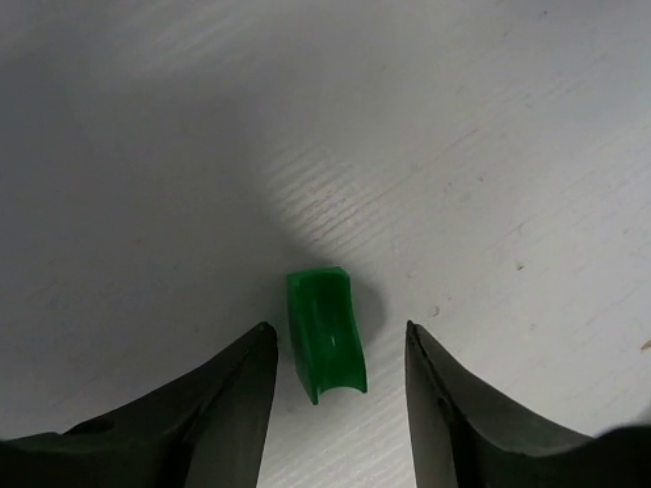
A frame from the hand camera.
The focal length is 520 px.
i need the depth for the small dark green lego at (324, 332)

0.141 m

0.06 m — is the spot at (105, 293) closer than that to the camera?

nope

